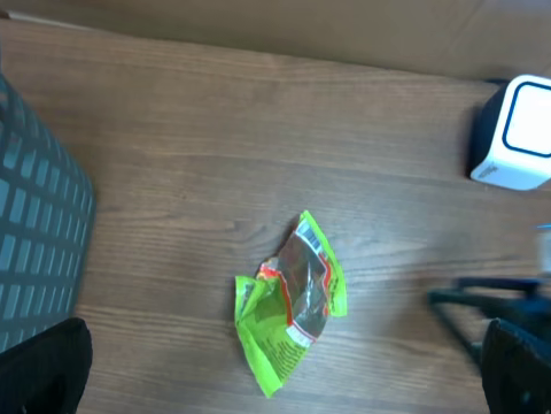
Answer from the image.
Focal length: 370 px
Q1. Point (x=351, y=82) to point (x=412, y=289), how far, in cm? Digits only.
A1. 30.1

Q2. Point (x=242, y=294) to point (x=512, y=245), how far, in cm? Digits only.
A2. 36.1

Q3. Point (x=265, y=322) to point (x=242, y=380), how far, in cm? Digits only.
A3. 9.1

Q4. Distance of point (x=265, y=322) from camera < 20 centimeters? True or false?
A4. False

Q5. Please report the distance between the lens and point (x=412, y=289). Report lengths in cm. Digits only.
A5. 46.9

